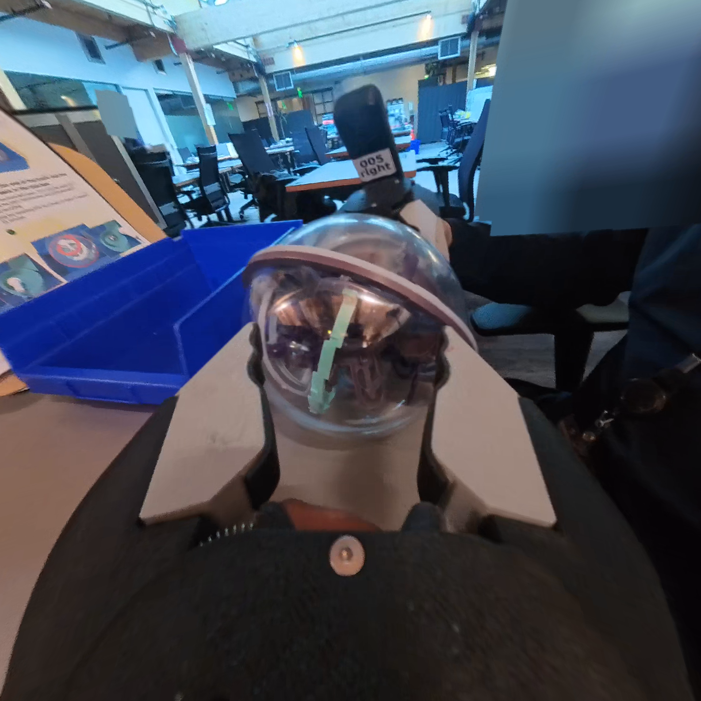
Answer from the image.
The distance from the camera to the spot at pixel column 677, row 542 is 8.2 in.
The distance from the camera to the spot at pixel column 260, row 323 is 6.0 in.
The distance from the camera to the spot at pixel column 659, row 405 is 9.4 in.
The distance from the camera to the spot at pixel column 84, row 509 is 2.4 in.
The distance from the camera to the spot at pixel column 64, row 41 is 193.3 in.
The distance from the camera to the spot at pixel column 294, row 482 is 8.5 in.
